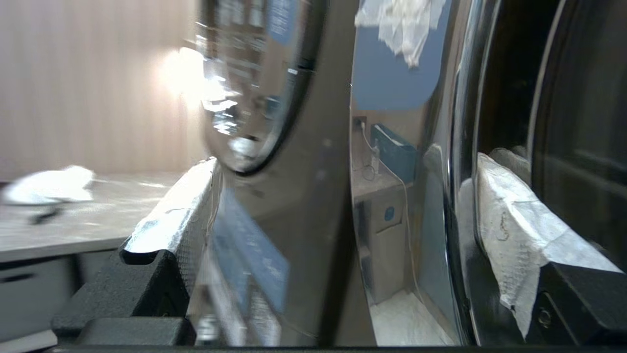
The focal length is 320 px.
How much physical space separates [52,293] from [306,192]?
114.3 cm

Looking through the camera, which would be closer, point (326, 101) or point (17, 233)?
point (326, 101)

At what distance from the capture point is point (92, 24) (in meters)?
1.145

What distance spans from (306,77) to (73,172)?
121.1cm

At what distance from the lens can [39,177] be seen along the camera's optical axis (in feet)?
3.629

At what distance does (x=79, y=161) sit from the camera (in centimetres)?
129.5

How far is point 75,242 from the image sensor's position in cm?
96.7

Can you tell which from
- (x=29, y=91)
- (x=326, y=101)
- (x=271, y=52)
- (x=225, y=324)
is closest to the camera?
(x=326, y=101)

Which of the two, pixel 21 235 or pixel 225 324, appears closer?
pixel 225 324

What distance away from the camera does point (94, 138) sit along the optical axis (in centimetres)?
128.9

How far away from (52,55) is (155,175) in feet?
1.857

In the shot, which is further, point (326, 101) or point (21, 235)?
point (21, 235)

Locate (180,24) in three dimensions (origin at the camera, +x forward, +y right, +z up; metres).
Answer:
(1.270, -0.532, 0.605)

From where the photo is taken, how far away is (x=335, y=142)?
347 millimetres

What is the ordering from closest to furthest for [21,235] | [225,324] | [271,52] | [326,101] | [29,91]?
1. [326,101]
2. [271,52]
3. [225,324]
4. [21,235]
5. [29,91]

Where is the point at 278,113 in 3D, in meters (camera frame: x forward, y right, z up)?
(0.412, -0.045, 0.082)

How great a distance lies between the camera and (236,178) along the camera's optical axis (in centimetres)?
57.1

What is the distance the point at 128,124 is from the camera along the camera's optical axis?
52.44 inches

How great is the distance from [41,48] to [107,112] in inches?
10.86

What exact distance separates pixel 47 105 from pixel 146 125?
1.076 feet

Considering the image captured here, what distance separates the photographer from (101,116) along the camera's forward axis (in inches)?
50.00

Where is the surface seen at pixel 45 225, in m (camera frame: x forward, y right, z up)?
(0.996, -0.837, -0.155)

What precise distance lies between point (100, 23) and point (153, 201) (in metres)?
0.673
